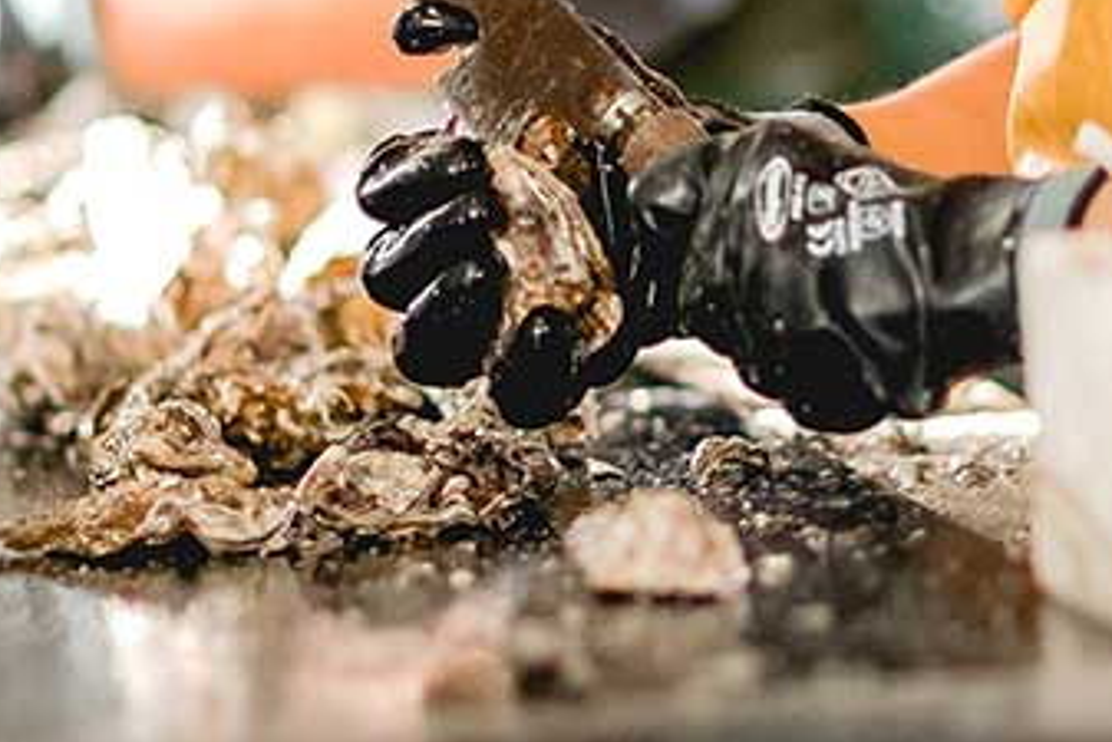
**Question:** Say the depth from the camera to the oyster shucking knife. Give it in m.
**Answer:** 1.82 meters

